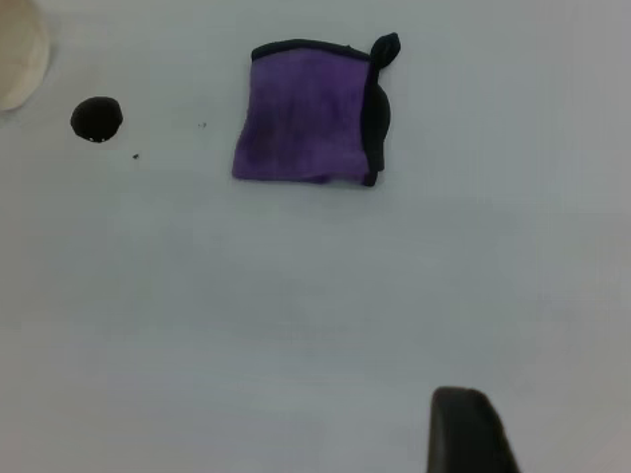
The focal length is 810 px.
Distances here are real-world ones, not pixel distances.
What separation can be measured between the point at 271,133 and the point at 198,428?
0.708ft

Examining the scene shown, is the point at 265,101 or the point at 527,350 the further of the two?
the point at 265,101

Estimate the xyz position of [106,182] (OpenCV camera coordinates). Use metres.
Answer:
(-0.148, -0.038, 0.572)

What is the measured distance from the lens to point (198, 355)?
507mm

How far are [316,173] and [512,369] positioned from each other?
0.18 meters

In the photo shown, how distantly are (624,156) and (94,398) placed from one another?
1.285 feet

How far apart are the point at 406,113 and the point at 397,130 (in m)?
0.02

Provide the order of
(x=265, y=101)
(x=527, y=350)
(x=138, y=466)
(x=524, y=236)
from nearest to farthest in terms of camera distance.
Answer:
(x=138, y=466), (x=527, y=350), (x=524, y=236), (x=265, y=101)

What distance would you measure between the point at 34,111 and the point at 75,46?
2.74 inches

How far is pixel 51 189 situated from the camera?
1.870 feet

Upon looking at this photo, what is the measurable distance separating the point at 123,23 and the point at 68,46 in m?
0.05

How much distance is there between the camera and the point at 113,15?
2.147 ft

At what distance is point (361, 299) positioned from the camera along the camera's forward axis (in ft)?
1.73

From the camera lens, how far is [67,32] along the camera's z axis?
64.5 centimetres

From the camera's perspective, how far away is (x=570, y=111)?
1.972 feet

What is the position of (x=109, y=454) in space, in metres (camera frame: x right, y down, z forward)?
(-0.121, 0.128, 0.477)

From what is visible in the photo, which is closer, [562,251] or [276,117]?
[562,251]

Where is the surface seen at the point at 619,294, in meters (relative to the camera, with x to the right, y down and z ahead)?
(0.191, 0.036, 0.529)

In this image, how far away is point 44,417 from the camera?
48.8 cm

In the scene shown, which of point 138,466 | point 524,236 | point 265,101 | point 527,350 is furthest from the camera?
point 265,101

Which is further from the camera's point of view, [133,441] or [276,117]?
[276,117]

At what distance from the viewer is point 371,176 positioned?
0.56 meters

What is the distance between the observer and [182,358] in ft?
1.66
